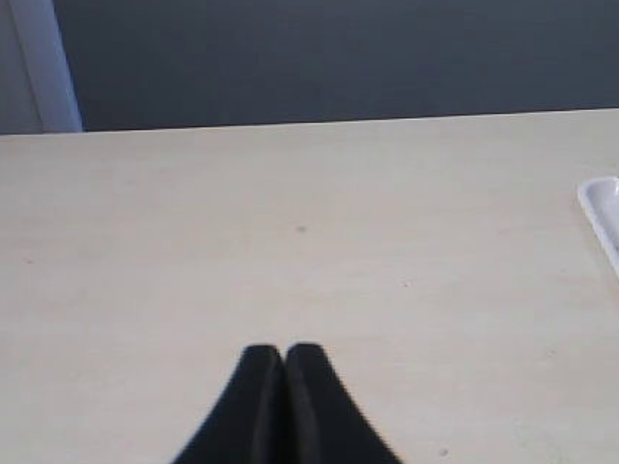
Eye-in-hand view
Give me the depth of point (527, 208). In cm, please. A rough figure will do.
56 centimeters
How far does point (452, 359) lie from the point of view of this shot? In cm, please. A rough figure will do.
42 centimeters
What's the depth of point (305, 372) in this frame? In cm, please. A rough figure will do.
11 centimeters
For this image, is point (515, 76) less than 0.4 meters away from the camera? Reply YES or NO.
NO
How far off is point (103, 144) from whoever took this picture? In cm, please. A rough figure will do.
72 centimeters
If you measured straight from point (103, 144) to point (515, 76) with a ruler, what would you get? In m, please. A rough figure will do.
0.49 meters
